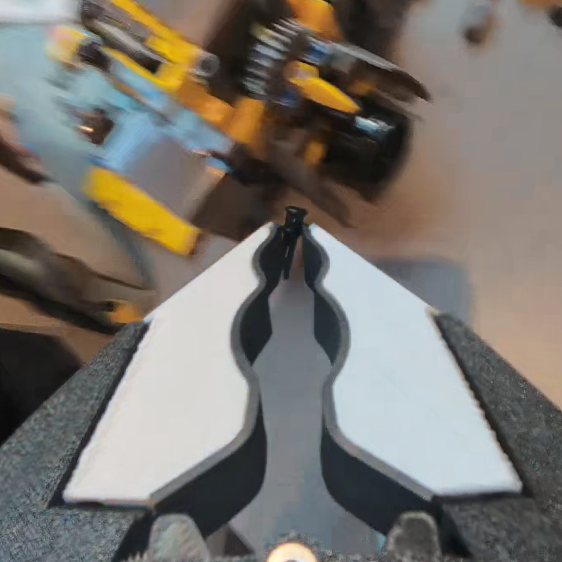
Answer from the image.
Q: Is the spot at pixel (212, 402) nearer than 0.19 meters to the camera or not?
A: yes
Q: How much more remote from the camera is the spot at pixel (260, 124) than the spot at pixel (150, 496) (m)? Answer in a sentence.
A: Depth difference is 0.103 meters.
Q: Not the pixel distance, the real one: how far is the spot at pixel (212, 402) from the spot at pixel (344, 161) (m)? Tell me briefly.
A: Close to 0.117 meters.
Q: The spot at pixel (477, 432) is how far from the camera (m)? Tell me briefly.
A: Looks like 0.072 meters.
Q: Tell me: the spot at pixel (344, 161) or the spot at pixel (272, 217), which is nearer the camera? Answer in a sentence.
A: The spot at pixel (344, 161) is nearer the lens.
Q: Please determine how far apart the spot at pixel (150, 496) and the spot at pixel (477, 432) are. Report lengths in m. Answer in a sentence.
A: I'd say 0.050 meters.
